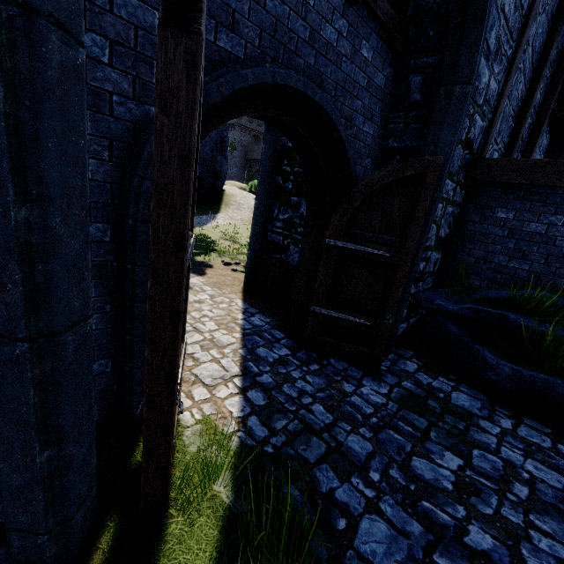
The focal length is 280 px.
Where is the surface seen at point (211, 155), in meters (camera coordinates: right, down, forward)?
(-6.36, -11.34, 25.28)

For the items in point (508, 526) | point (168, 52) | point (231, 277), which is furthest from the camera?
point (231, 277)

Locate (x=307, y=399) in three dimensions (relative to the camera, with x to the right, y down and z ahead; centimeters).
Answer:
(35, 166, 397)

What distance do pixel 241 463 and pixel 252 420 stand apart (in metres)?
0.58

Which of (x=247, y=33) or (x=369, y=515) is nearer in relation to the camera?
(x=369, y=515)

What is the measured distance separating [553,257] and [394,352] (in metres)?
3.57

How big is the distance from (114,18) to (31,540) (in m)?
3.58

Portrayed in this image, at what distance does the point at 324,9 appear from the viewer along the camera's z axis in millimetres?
3330

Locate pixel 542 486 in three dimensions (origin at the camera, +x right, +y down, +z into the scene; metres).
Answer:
(2.78, 2.18, 3.01)

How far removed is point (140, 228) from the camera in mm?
2434

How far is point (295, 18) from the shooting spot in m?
3.11

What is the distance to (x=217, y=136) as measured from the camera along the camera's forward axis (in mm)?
24922

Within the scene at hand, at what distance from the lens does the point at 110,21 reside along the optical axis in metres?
2.08

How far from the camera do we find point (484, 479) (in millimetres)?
3047

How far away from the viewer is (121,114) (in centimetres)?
230

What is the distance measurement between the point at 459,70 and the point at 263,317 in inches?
210

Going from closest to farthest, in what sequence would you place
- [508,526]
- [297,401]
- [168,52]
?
[168,52] → [508,526] → [297,401]

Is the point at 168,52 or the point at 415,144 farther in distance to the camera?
the point at 415,144

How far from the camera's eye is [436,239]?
591 centimetres

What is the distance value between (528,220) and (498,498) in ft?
17.1

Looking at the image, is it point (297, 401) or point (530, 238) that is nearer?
point (297, 401)

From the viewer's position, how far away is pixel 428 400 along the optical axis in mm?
4281

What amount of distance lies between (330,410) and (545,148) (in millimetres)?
15224
